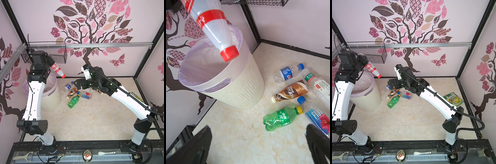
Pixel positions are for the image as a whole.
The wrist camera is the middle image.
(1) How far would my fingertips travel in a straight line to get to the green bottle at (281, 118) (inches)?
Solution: around 12.5 in
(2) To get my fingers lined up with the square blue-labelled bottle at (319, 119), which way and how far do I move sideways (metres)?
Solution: 0.216 m right
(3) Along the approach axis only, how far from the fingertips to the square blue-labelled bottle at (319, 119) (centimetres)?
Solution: around 17.3 cm
